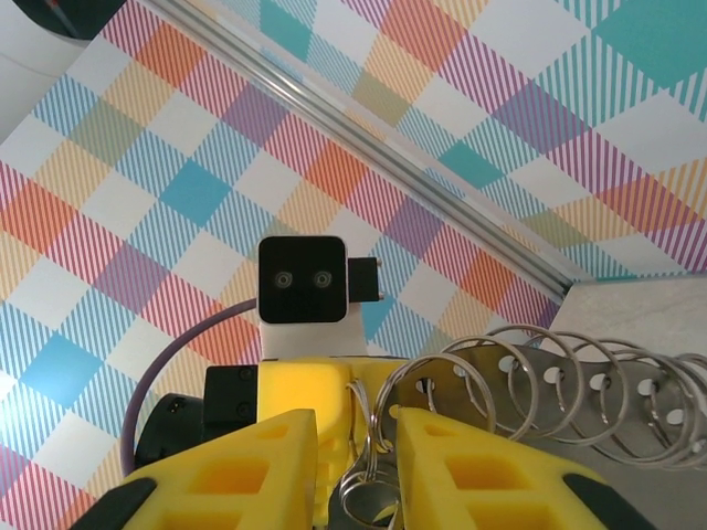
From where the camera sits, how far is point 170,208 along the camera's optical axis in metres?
0.726

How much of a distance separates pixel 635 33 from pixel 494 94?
0.169 m

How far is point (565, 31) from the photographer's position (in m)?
0.399

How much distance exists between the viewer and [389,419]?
0.114 metres

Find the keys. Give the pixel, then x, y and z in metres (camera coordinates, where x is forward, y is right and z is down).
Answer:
[369,506], at (0.121, 0.006, 0.068)

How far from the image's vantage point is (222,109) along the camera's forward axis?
0.756 metres

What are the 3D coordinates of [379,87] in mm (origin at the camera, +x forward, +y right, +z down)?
(640, 46, -265)

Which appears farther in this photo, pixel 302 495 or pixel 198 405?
pixel 198 405

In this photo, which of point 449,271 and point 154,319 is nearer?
point 154,319

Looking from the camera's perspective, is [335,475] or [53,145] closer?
[335,475]

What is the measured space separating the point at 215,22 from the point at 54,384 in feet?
2.131

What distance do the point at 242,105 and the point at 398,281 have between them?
0.417 meters

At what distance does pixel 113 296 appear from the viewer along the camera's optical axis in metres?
0.696

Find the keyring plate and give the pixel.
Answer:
(510, 389)

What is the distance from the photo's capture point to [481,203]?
0.769 metres

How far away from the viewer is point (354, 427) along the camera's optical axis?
0.113 m

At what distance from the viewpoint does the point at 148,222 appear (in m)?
0.717

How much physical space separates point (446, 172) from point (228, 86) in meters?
0.412

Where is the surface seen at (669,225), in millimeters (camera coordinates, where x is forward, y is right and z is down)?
(538, 403, -51)
